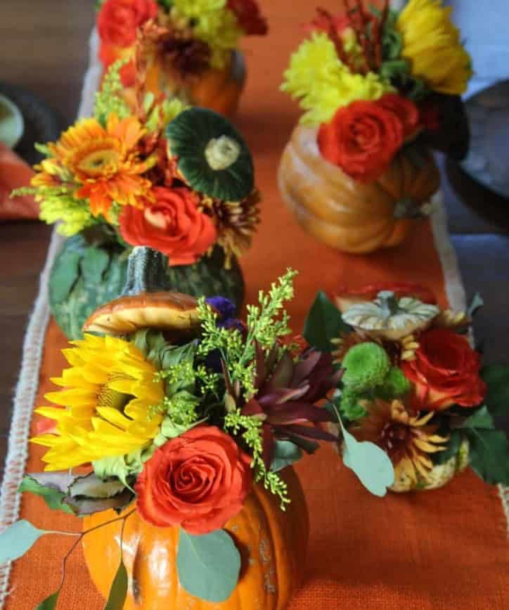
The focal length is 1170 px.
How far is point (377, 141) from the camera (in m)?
0.997
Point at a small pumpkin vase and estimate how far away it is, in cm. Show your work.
Position in the image: (110, 280)
Opposite edges: (49, 284), (242, 274)
Apparent span = √((242 − 49)² + (284 − 274)²) = 193 px
True span ≈ 15.7 cm
Distance from the camera = focal length × true span / apparent span = 1170 × 15.7 / 193 = 95.2 cm
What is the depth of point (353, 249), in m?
1.132
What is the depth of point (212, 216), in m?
0.899
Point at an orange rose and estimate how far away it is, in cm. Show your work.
Position in the image: (194, 482)
Opposite edges: (139, 511), (246, 454)
Apparent span = √((246 − 139)² + (511 − 454)²) = 121 px
True span ≈ 6.9 cm
Distance from the camera = focal length × true span / apparent span = 1170 × 6.9 / 121 = 66.7 cm
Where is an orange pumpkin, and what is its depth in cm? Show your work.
Position in the image: (249, 535)
Opposite edges: (89, 568), (306, 543)
Apparent span = √((306 − 89)² + (568 − 543)²) = 218 px
True span ≈ 13.6 cm
Distance from the camera = focal length × true span / apparent span = 1170 × 13.6 / 218 = 73.0 cm
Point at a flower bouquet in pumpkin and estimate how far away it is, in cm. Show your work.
Position in the image: (145, 200)
Opposite edges: (53, 268), (242, 141)
Apparent span = √((242 − 53)² + (268 − 141)²) = 228 px
True span ≈ 17.3 cm
Distance from the camera = focal length × true span / apparent span = 1170 × 17.3 / 228 = 88.8 cm
